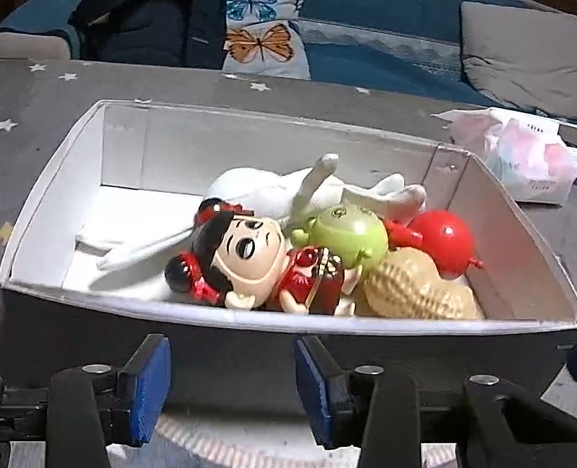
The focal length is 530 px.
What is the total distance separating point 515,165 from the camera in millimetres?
443

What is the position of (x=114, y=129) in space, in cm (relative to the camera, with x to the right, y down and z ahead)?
(-12.0, -7.2, 34.3)

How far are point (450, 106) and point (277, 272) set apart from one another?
1.631ft

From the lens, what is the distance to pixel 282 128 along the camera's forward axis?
36.0 cm

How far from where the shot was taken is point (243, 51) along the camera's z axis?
4.934 ft

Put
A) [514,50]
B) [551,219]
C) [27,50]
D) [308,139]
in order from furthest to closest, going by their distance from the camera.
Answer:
[514,50], [27,50], [551,219], [308,139]

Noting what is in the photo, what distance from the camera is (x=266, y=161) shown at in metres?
0.372

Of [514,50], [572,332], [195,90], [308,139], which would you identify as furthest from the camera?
[514,50]

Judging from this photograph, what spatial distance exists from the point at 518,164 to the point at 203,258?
319 mm

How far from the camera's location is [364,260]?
0.300 metres

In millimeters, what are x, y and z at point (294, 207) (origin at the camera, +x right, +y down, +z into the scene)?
(4, -16, 328)

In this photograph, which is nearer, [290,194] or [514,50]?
[290,194]

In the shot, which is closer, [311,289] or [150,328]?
[150,328]

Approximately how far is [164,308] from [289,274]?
8.8 centimetres

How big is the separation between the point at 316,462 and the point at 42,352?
0.446 feet

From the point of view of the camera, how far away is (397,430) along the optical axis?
0.082m

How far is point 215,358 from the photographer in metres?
0.211

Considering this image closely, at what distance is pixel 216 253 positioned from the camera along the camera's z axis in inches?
10.48

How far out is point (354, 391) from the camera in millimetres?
110

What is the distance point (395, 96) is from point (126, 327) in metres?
0.549

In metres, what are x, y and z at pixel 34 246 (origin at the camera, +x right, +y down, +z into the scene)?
(-0.120, 0.007, 0.227)

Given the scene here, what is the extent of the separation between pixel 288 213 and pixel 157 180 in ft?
0.359

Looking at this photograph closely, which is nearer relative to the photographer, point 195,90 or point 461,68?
point 195,90
